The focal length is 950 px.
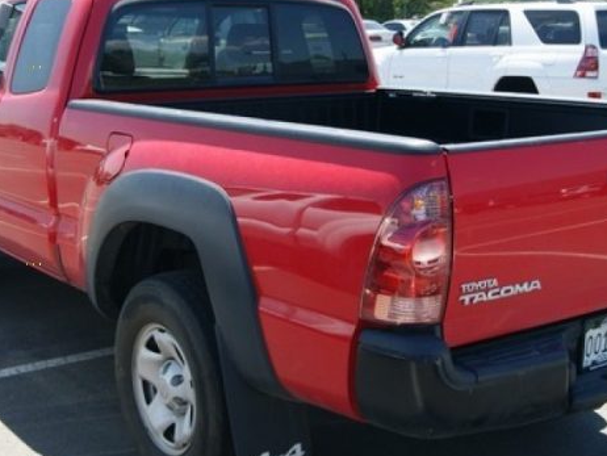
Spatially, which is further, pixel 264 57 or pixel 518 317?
pixel 264 57

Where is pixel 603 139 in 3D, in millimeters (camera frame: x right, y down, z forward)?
(995, -292, 3146)

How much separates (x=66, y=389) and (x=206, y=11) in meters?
2.04

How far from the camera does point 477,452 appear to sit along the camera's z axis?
13.7 feet

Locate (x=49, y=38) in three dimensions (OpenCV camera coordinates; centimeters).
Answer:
(-125, -93, 460)

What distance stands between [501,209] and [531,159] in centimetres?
21

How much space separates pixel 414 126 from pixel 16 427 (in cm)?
268

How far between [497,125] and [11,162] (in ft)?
8.26

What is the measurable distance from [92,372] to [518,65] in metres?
8.50

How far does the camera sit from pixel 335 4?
5367 millimetres

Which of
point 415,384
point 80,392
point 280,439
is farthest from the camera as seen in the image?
point 80,392

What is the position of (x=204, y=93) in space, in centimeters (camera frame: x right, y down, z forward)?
(-50, -68, 479)

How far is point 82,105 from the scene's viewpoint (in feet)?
13.5

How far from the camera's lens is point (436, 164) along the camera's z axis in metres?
2.72

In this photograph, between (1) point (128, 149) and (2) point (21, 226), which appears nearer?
(1) point (128, 149)

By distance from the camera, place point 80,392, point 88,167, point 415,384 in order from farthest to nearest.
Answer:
1. point 80,392
2. point 88,167
3. point 415,384

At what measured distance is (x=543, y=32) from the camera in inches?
476

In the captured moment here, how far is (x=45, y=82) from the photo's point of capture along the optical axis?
4.47 meters

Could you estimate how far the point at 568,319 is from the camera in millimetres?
3166

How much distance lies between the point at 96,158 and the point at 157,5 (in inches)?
38.8

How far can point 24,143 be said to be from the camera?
457 cm

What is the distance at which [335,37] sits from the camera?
5373mm

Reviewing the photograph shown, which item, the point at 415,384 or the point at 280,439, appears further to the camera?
the point at 280,439
